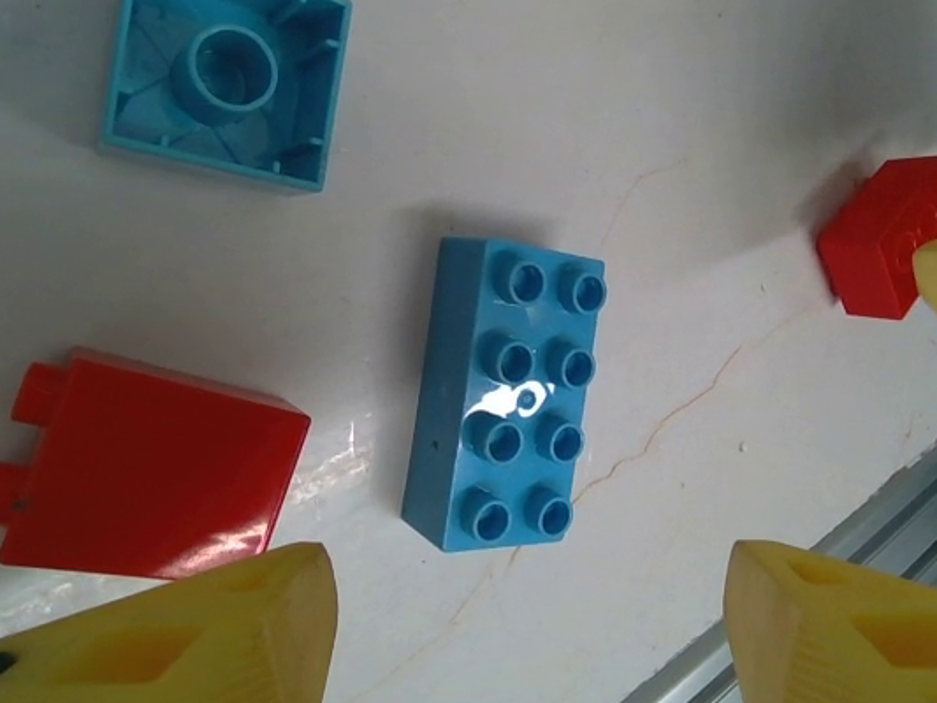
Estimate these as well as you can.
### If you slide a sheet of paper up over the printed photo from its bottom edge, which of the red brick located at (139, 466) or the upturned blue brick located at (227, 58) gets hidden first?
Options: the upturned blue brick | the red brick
the red brick

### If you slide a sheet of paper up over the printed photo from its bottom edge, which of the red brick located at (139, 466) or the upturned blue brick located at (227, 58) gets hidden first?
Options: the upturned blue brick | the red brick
the red brick

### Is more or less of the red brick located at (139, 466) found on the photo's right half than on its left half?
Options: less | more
less

